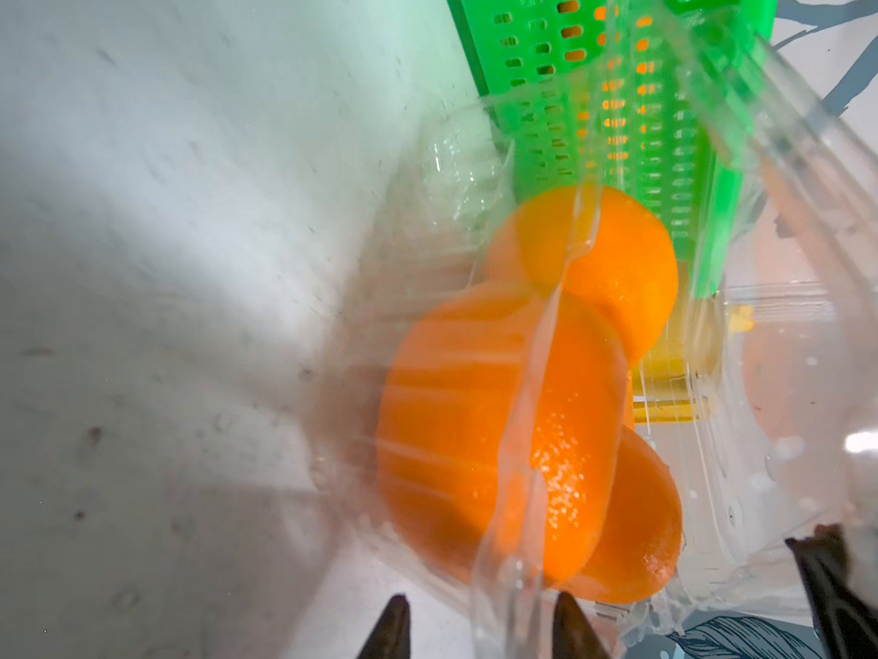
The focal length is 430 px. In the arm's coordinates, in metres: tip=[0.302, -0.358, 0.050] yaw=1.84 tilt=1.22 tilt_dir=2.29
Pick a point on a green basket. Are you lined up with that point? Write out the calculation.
Green basket: at (527, 40)
Going straight down, the gripper lands at: (339, 577)
Offset right in the image ≈ 0.085 m
Offset up in the image ≈ 0.169 m
Image right, in the arm's axes = (cos(yaw), sin(yaw)) = (cos(1.84), sin(1.84)) = (-0.266, 0.964)
Image up, in the arm's axes = (-sin(yaw), cos(yaw)) = (-0.964, -0.266)
Move = offset right × image right + offset up × image up = 0.085 × (-0.266, 0.964) + 0.169 × (-0.964, -0.266) = (-0.186, 0.037) m
Goal = tip + move = (0.302, -0.358) + (-0.186, 0.037) = (0.116, -0.321) m
Distance to move = √((-0.186)² + 0.037²) = 0.190 m
Lined up (within 0.02 m)? 0.190 ≥ 0.02, so no
